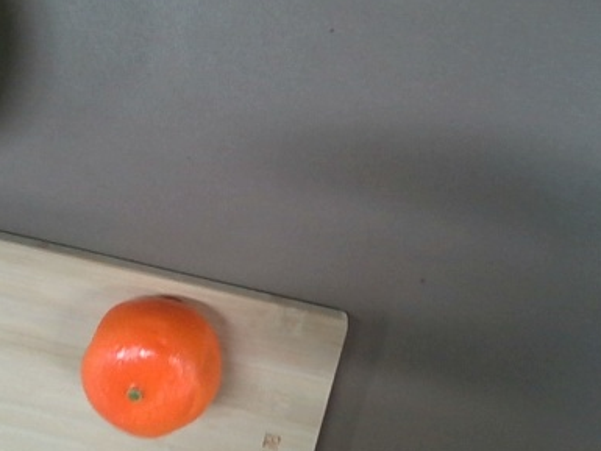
[INFO] the point at (356, 408) camera distance (millimetres): 374
[INFO] lens-to-point at (92, 116) distance (millimetres): 339
[INFO] the point at (536, 44) ↔ the point at (380, 280) distance (millimetres): 148
[INFO] the point at (536, 44) depth (from camera) (millimetres): 326
[INFO] measured depth of the point at (380, 280) (millimetres): 356
[INFO] the point at (275, 105) depth (from camera) (millimetres): 335
[INFO] the point at (19, 205) camera range (millimetres): 351
